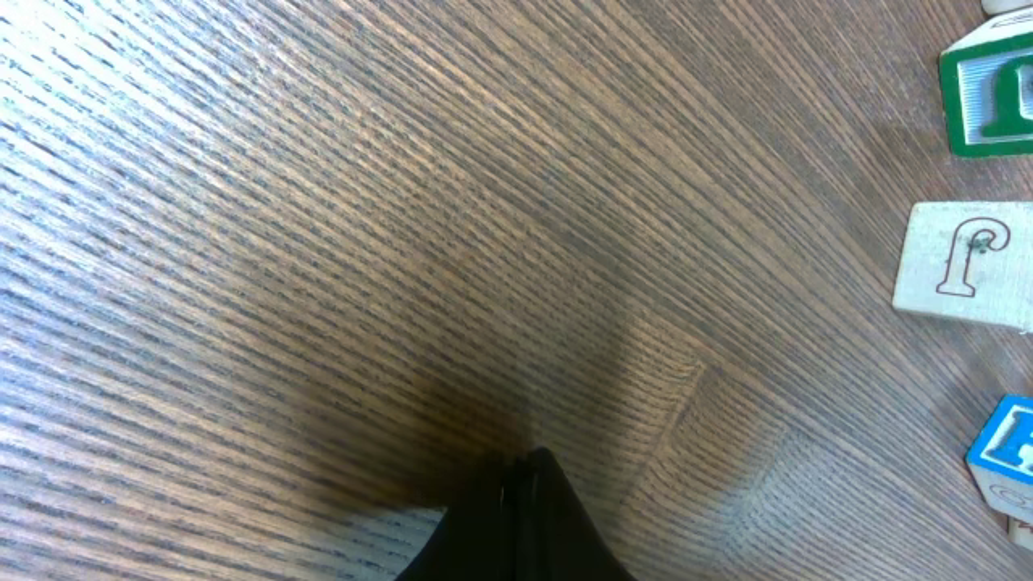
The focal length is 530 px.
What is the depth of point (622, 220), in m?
0.104
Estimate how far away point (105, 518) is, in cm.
7.6
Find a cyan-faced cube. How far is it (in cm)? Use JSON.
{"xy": [1003, 449], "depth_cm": 17.0}
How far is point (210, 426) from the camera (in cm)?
8.0
